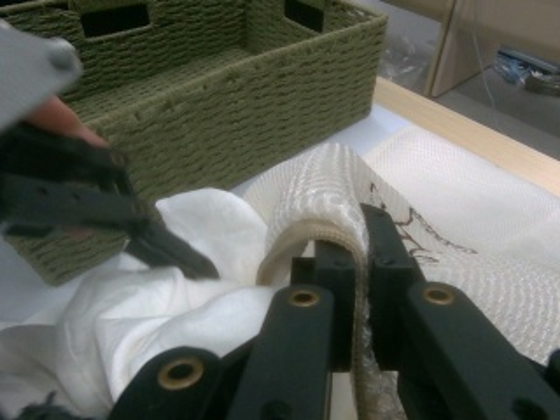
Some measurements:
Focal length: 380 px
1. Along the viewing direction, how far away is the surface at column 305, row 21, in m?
0.489 m
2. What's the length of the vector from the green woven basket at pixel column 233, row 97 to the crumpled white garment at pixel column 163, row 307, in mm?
203 mm
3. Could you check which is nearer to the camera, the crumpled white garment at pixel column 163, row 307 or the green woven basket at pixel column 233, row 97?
The crumpled white garment
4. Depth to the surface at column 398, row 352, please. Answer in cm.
7.9 cm
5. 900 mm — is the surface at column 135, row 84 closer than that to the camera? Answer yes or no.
Yes
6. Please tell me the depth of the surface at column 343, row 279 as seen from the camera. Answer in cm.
7.9 cm
